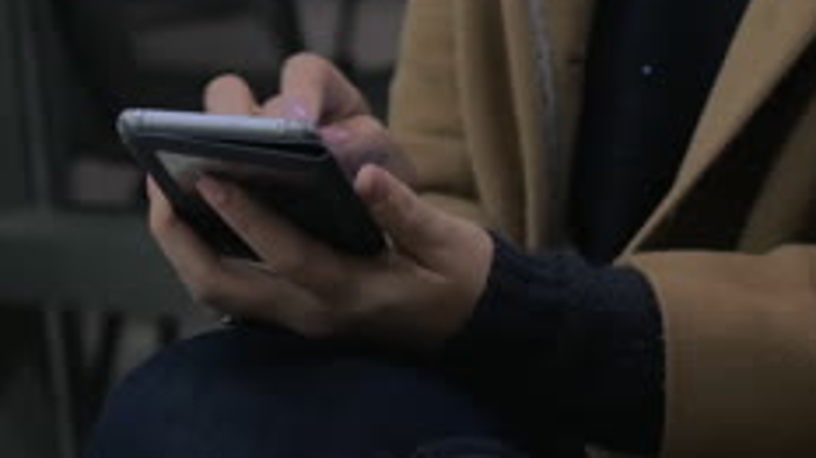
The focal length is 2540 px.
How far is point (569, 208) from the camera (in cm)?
132.7
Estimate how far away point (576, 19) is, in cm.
128.4
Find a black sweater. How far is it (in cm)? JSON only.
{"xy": [667, 5], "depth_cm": 129.1}
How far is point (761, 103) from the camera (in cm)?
117.6
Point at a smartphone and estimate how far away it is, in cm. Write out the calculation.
Position in the image: (253, 169)
Edge pixels: (117, 127), (386, 242)
Size in pixels = √((386 − 117)² + (242 − 127)²) = 293 px
Physical size ≈ 12.4 cm
Distance = focal length × physical size / size in pixels = 2540 × 12.4 / 293 = 107.5 cm
